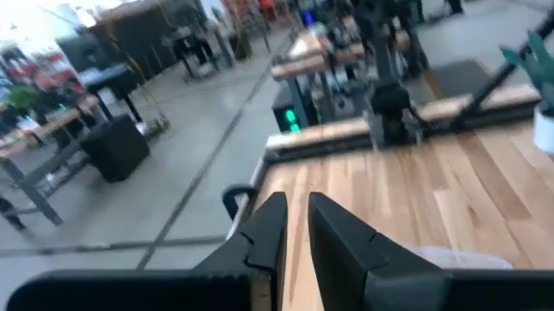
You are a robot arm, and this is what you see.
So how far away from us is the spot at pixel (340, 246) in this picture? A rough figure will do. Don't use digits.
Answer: Seven centimetres
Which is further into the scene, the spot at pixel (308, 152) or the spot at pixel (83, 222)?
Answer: The spot at pixel (83, 222)
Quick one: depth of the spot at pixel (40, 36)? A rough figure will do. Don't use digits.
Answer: Four hundred five centimetres
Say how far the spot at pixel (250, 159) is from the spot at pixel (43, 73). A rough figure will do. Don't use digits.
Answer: Two hundred seventy-five centimetres
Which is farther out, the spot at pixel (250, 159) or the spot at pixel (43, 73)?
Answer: The spot at pixel (43, 73)
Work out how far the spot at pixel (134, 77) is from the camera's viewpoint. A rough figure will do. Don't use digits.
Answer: Four hundred twelve centimetres
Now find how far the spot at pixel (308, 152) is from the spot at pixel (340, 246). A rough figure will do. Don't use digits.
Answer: Eighty-four centimetres
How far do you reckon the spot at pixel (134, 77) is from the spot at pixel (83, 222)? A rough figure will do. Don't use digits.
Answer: Two hundred four centimetres
